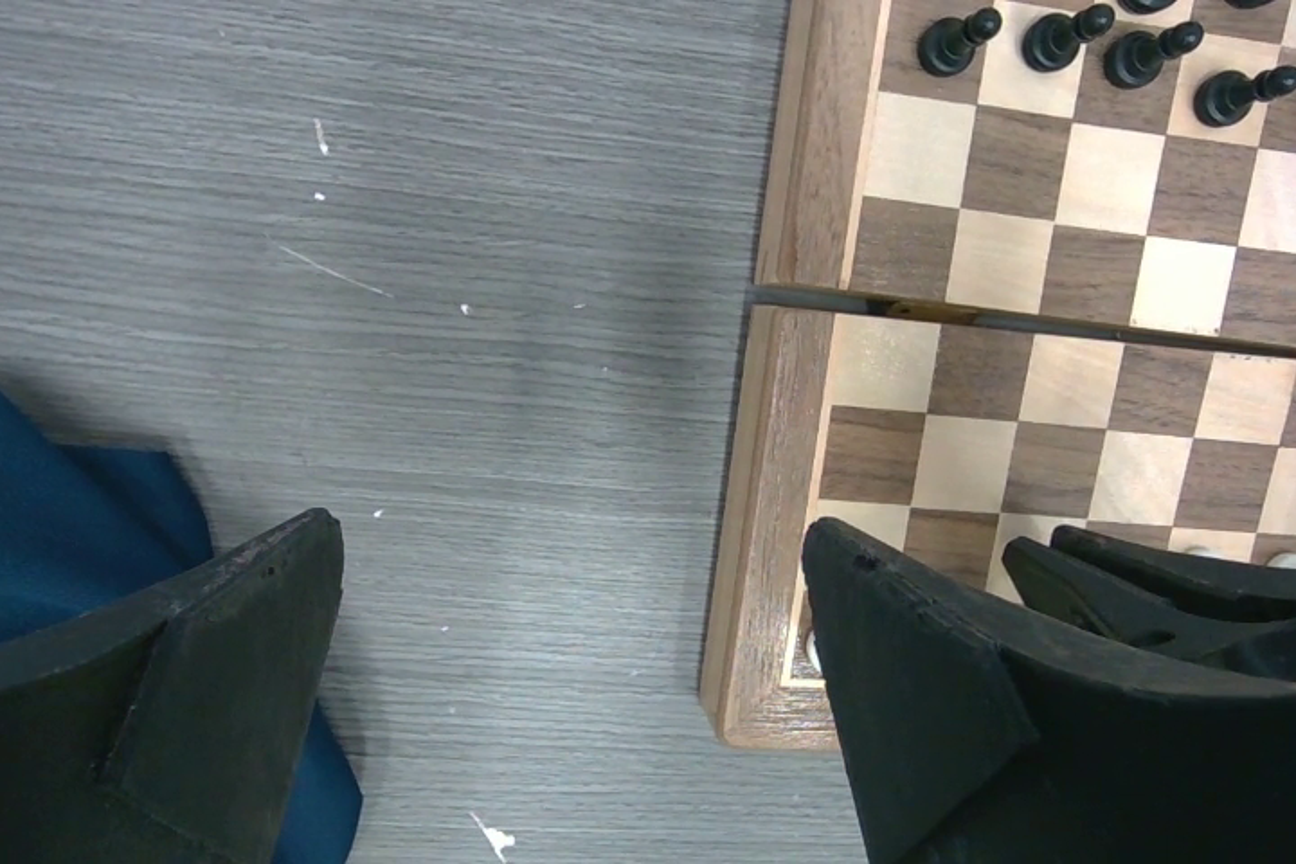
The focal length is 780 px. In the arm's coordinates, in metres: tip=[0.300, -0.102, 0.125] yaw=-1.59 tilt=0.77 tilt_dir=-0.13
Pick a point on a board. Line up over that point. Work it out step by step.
Board: pixel (945, 432)
Going straight down, the gripper lands at: (540, 455)
Offset right in the image ≈ 0.124 m
Offset up in the image ≈ 0.009 m
Image right, in the arm's axes = (cos(yaw), sin(yaw)) = (cos(-1.59), sin(-1.59)) = (-0.019, -1.000)
Image up, in the arm's axes = (-sin(yaw), cos(yaw)) = (1.000, -0.019)
Move = offset right * image right + offset up * image up = 0.124 * (-0.019, -1.000) + 0.009 * (1.000, -0.019) = (0.007, -0.124) m
New position = tip + move = (0.300, -0.102) + (0.007, -0.124) = (0.307, -0.226) m
Distance to move = sqrt(0.007^2 + (-0.124)^2) = 0.124 m
Lined up before the move (within 0.02 m)? 0.124 >= 0.02, so no
